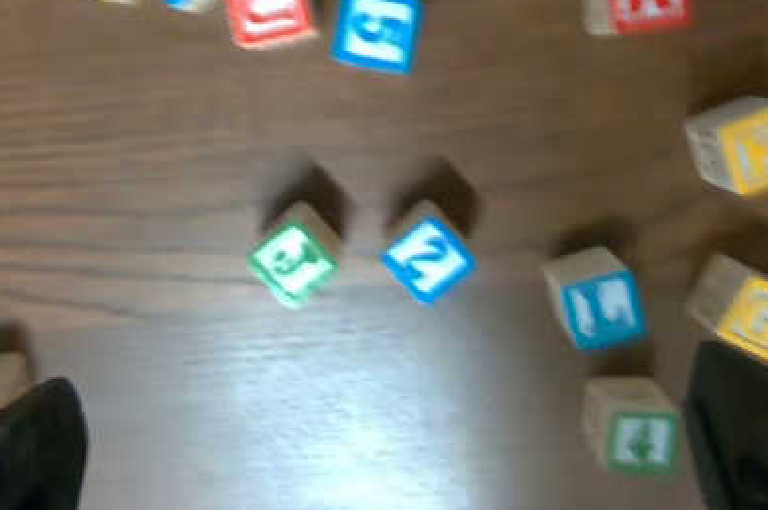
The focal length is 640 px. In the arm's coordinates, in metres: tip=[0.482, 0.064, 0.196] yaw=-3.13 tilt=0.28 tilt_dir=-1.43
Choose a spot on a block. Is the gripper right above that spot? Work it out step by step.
Block: pixel (749, 144)
Where the gripper would land: (384, 193)
Gap right in the image ≈ 0.146 m
Gap up in the image ≈ 0.027 m
Image right, in the arm's axes = (cos(yaw), sin(yaw)) = (cos(-3.13), sin(-3.13)) = (-1.000, -0.012)
Image up, in the arm's axes = (-sin(yaw), cos(yaw)) = (0.012, -1.000)
Move = gap right × image right + gap up × image up = 0.146 × (-1.000, -0.012) + 0.027 × (0.012, -1.000) = (-0.146, -0.029) m
New position = tip + move = (0.482, 0.064) + (-0.146, -0.029) = (0.336, 0.035) m
Length of the move = √((-0.146)² + (-0.029)²) = 0.149 m
Lined up (within 0.02 m)? 0.149 ≥ 0.02, so no
